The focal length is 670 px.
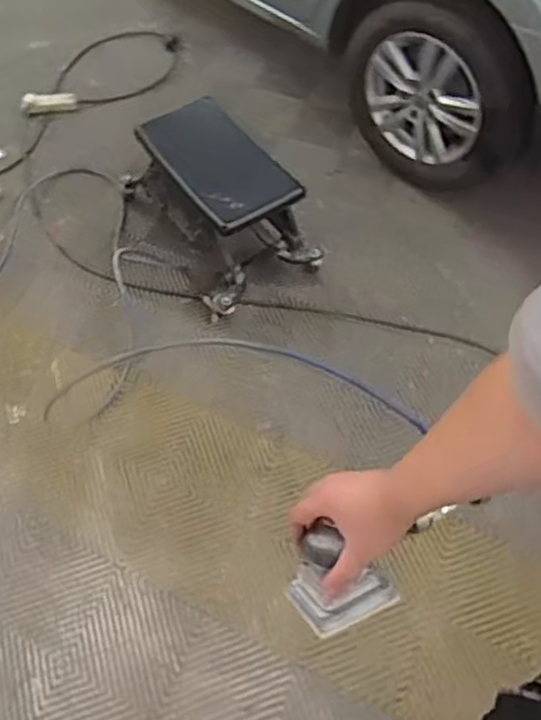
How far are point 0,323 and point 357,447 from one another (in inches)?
38.52

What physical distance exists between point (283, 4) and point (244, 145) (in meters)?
0.743

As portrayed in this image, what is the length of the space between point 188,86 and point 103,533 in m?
1.493

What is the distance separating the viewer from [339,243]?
1.985 metres

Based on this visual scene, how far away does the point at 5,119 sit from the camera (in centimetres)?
220.8

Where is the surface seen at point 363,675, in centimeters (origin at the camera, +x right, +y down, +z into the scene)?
(17.2, 59.7, 140.4)

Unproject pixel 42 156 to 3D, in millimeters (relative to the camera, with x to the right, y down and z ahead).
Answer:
(-762, -683, 2120)

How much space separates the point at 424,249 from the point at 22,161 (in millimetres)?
1326

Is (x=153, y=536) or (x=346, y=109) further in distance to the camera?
(x=346, y=109)

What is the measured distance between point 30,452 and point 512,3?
1461 millimetres

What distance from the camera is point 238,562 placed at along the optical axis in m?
1.504

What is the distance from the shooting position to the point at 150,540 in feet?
4.971

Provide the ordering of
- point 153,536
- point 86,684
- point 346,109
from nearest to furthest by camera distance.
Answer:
point 86,684, point 153,536, point 346,109

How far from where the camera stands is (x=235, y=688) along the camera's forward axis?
1.377 m

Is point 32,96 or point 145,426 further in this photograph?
point 32,96

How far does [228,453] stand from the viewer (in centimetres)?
161.9

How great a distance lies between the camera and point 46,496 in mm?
1543

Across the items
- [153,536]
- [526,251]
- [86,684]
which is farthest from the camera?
[526,251]

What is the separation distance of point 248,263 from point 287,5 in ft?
3.001

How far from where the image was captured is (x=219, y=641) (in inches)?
56.27

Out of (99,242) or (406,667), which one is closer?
(406,667)

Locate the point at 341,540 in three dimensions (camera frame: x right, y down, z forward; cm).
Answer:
(6.9, 18.0, 72.0)

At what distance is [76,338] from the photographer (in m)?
1.877
